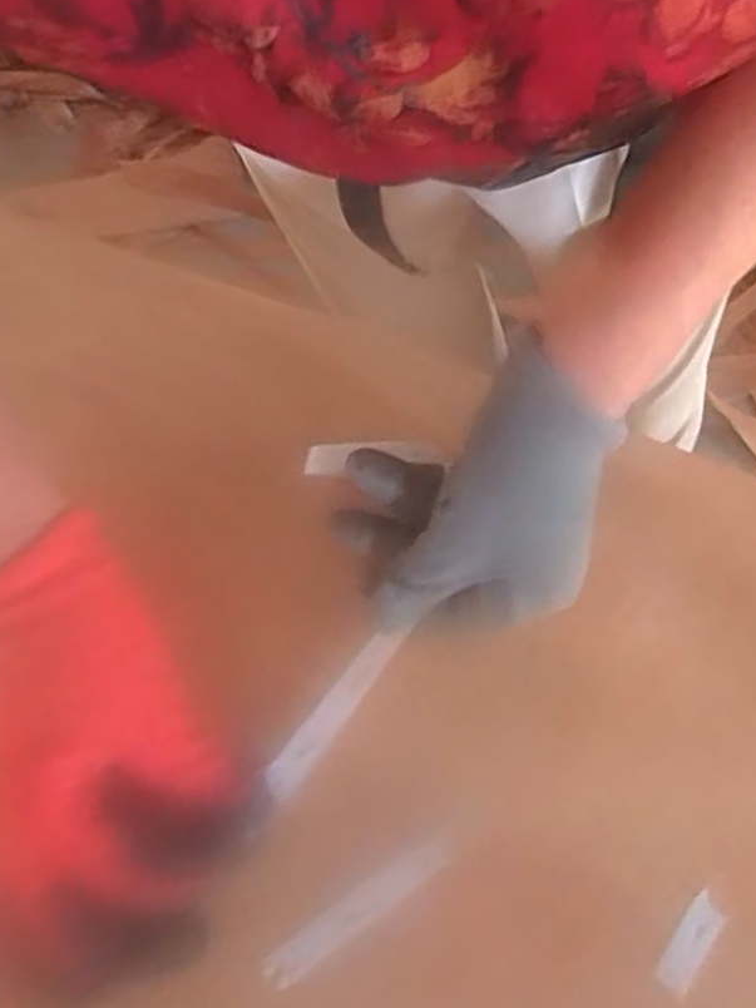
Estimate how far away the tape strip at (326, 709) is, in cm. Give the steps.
Endpoints: (398, 631), (270, 801)
True span ~ 8.6 cm
Span in pixels = sqrt((398 - 270)**2 + (801 - 631)**2) = 213 px
Focal length ~ 900 px
Distance = focal length * true span / span in pixels = 900 * 8.6 / 213 = 36.3 cm
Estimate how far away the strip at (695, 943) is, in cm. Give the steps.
Endpoints: (714, 900), (667, 990)
True span ~ 3.9 cm
Span in pixels = sqrt((714 - 667)**2 + (990 - 900)**2) = 102 px
Distance = focal length * true span / span in pixels = 900 * 3.9 / 102 = 34.4 cm
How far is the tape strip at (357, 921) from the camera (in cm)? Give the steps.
Endpoints: (265, 982), (450, 842)
True span ~ 9.2 cm
Span in pixels = sqrt((450 - 265)**2 + (982 - 842)**2) = 232 px
Distance = focal length * true span / span in pixels = 900 * 9.2 / 232 = 35.7 cm
